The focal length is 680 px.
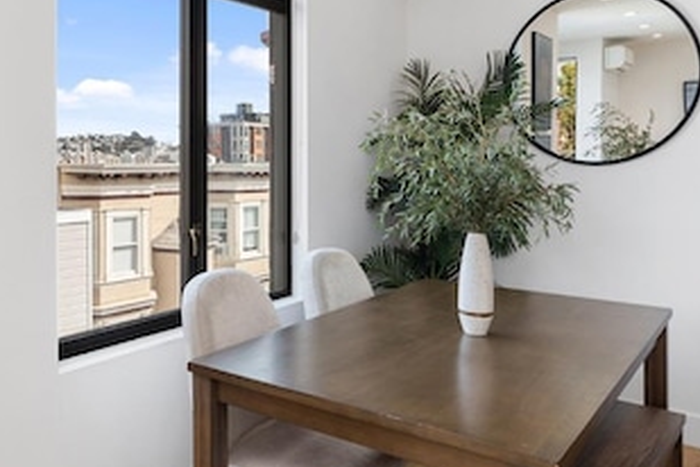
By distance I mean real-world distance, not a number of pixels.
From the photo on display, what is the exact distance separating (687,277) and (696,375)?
46 cm

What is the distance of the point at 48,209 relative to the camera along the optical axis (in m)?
1.96

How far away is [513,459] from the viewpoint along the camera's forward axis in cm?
139

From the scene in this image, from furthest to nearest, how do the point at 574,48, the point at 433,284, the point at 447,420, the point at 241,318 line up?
the point at 574,48 > the point at 433,284 > the point at 241,318 > the point at 447,420

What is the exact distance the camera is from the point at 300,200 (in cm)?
331

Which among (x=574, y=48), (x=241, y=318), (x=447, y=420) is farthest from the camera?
(x=574, y=48)

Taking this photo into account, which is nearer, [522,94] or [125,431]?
[125,431]

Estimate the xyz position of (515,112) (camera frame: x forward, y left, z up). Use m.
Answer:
(3.63, -0.81, 0.63)

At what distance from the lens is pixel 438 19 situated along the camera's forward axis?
403 cm

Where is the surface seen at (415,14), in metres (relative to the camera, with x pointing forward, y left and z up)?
(4.10, -0.37, 1.31)

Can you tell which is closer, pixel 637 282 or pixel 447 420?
pixel 447 420

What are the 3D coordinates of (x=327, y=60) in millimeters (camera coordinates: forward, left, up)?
(3379, 126, 873)

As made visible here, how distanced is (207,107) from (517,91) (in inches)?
70.2

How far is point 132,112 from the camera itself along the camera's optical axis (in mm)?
2391

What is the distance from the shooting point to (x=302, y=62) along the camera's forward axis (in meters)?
3.24

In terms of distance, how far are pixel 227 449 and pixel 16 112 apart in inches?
44.8

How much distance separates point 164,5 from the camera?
2494mm

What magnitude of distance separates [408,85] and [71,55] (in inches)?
92.3

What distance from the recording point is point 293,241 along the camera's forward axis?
11.0 feet

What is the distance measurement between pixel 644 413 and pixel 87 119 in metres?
2.10

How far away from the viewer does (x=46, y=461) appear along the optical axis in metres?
2.00

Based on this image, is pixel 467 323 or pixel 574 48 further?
pixel 574 48

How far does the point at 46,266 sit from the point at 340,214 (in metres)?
1.83
